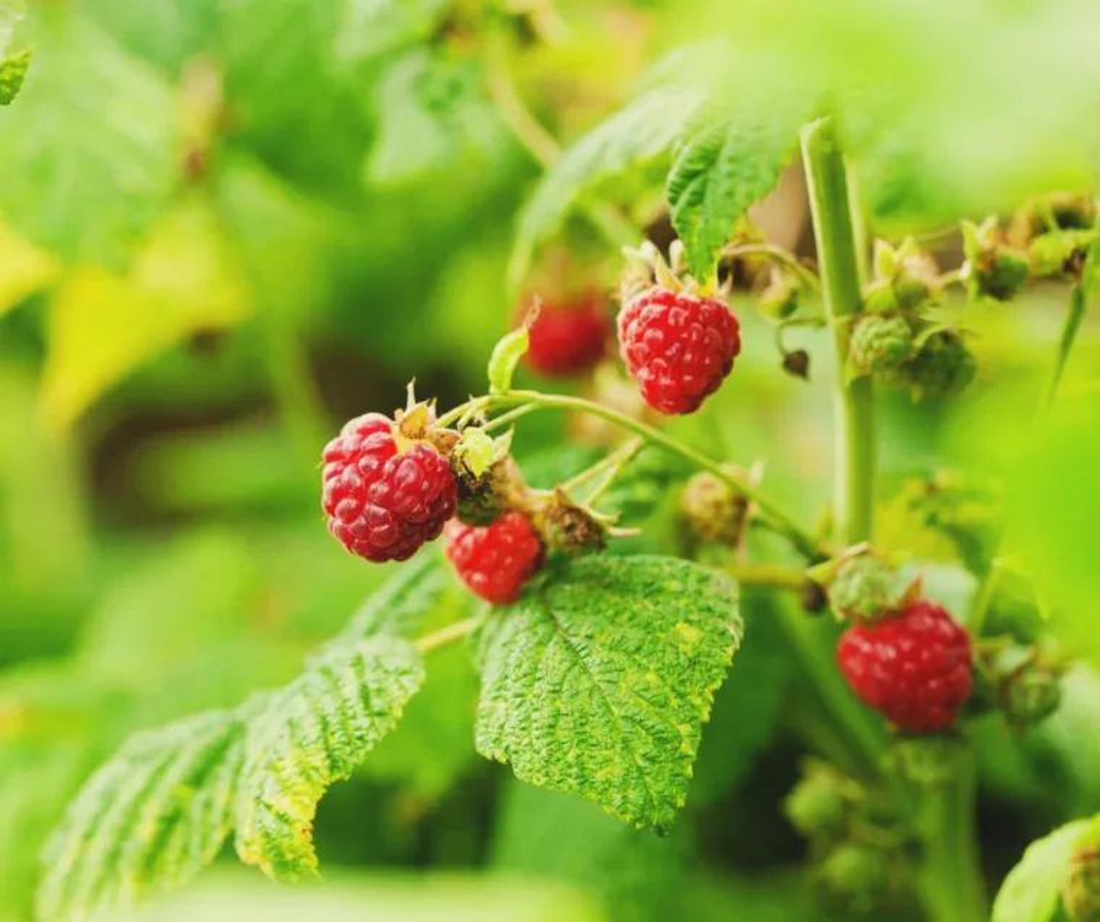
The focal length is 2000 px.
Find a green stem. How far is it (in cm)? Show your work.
Pixel: (840, 322)
Edge pixels: (822, 119), (860, 539)
Size in the image = sqrt((860 - 822)^2 + (539 - 119)^2) = 422 px
Real size: about 5.9 cm
Distance = focal length * real size / size in the image = 2000 * 5.9 / 422 = 28.0 cm
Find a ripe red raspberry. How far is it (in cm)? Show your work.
Pixel: (385, 489)
Edge pixels: (349, 421), (416, 550)
Size in the image = sqrt((416 - 349)^2 + (550 - 421)^2) = 145 px
Real size: about 1.9 cm
Distance = focal length * real size / size in the image = 2000 * 1.9 / 145 = 26.2 cm
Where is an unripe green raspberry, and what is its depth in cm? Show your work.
Pixel: (714, 508)
Edge pixels: (696, 474), (735, 546)
Size in the image = sqrt((735 - 696)^2 + (546 - 474)^2) = 82 px
Real size: about 1.3 cm
Distance = focal length * real size / size in the image = 2000 * 1.3 / 82 = 31.7 cm
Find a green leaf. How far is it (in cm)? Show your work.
Pixel: (607, 681)
Edge pixels: (526, 779), (699, 568)
Size in the image = sqrt((699 - 526)^2 + (779 - 568)^2) = 273 px
Real size: about 3.6 cm
Distance = focal length * real size / size in the image = 2000 * 3.6 / 273 = 26.4 cm
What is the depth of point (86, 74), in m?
0.41
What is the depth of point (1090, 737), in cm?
36.7
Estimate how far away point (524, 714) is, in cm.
26.3
